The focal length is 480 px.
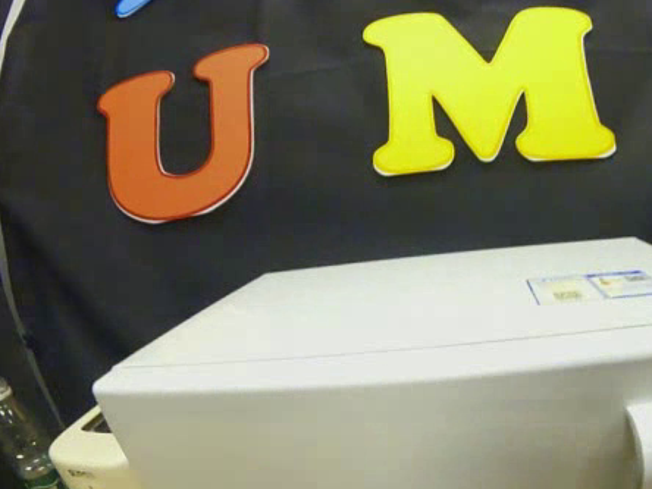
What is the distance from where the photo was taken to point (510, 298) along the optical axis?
262mm

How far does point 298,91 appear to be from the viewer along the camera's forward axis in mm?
676

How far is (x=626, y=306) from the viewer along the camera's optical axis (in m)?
0.209

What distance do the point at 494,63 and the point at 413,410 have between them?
609 millimetres

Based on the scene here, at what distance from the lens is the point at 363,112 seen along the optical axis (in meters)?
0.663

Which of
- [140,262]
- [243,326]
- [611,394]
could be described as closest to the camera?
[611,394]

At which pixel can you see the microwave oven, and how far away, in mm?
(453,433), 194 mm

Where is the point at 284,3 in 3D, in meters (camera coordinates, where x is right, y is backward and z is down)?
(-0.101, -0.673, -0.441)

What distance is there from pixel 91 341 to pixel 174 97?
473mm

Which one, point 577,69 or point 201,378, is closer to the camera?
point 201,378

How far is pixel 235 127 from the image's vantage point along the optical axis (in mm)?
692

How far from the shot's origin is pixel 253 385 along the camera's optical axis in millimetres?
218

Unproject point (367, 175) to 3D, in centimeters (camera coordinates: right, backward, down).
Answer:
(5.6, -66.5, -11.2)

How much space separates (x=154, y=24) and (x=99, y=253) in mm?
447

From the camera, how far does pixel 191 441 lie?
0.774ft

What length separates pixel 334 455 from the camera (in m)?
0.213

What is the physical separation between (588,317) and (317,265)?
1.642ft

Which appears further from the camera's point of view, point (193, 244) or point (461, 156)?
point (193, 244)
